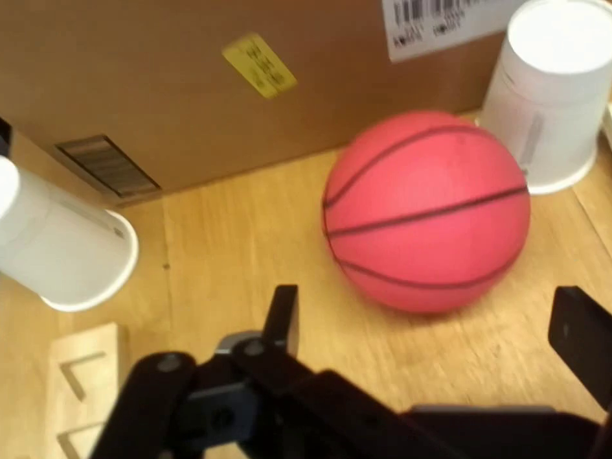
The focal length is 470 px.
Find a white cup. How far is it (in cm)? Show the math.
Location: (546, 110)
Endpoints: (492, 77), (606, 107)
Span in the image = sqrt((606 - 492)^2 + (107 - 77)^2) = 118 px
Physical span: about 7.0 cm
Depth = focal length * physical span / span in the image = 470 * 7.0 / 118 = 27.9 cm
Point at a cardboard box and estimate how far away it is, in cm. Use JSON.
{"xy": [180, 117], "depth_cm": 32.1}
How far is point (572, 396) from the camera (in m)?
0.284
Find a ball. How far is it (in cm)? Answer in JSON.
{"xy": [426, 214], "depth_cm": 23.1}
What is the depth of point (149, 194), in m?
0.393
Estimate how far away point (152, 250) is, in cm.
37.9
